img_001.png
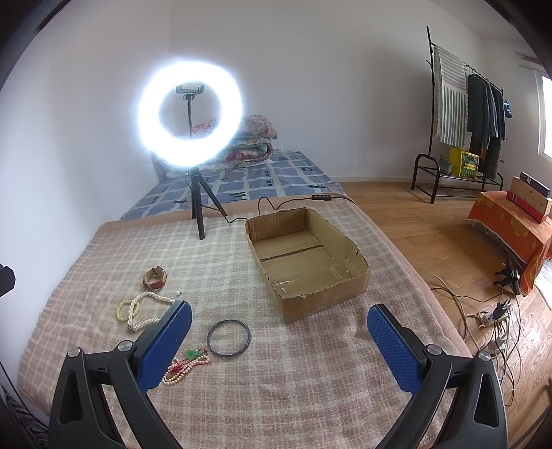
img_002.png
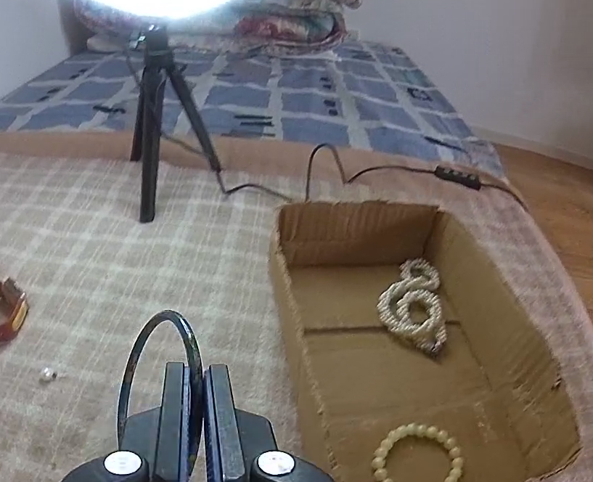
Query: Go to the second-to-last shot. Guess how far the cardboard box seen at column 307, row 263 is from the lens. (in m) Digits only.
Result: 0.44
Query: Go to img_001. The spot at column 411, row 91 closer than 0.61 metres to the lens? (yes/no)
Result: No
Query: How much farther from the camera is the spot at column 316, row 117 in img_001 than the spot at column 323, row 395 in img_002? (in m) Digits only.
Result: 1.26
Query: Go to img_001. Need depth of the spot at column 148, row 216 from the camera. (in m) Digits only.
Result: 0.71
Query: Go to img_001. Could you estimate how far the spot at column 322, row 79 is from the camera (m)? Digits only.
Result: 1.36
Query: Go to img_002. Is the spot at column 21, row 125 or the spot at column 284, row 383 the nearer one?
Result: spot at column 284, row 383
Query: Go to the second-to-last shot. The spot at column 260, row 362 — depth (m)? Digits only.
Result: 0.27
